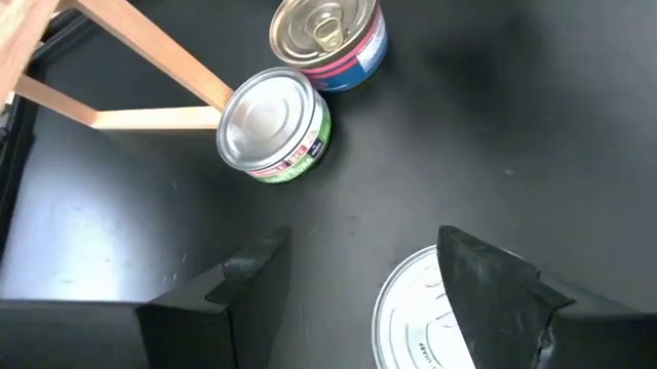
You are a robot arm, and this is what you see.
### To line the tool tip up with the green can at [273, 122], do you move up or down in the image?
Up

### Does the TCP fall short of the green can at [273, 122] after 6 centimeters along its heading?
Yes

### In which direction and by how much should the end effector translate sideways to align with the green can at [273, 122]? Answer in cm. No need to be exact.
Left by 5 centimeters

